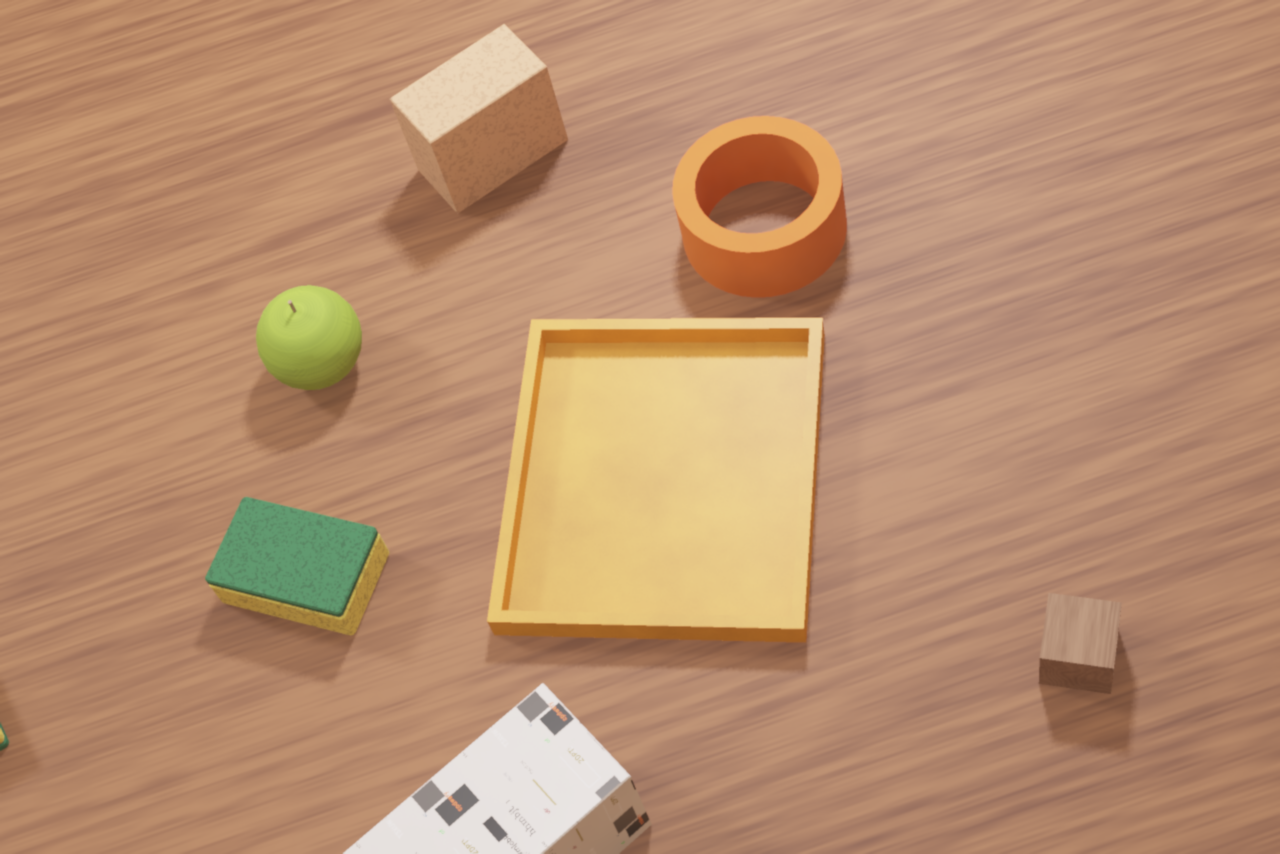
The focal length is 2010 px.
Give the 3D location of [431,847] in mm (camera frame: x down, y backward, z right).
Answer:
(211, -1009, -105)

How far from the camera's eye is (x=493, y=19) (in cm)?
138.9

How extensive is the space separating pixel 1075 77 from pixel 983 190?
4.15 inches

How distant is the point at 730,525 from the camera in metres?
1.155

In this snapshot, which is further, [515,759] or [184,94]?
[184,94]

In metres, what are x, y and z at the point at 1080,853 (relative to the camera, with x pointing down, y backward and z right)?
(0.219, -1.030, 0.226)

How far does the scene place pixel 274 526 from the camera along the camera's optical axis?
3.837 ft

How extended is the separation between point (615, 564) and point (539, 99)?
12.49 inches

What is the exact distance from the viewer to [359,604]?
1156mm

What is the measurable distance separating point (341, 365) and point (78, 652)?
0.753ft

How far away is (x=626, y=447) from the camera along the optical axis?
119.3cm

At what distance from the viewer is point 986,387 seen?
46.41 inches

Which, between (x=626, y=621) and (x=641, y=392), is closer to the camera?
(x=626, y=621)

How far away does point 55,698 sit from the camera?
3.838 ft

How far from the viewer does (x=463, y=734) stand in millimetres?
1118

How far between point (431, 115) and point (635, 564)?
31.9 cm

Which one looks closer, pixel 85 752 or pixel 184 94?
pixel 85 752
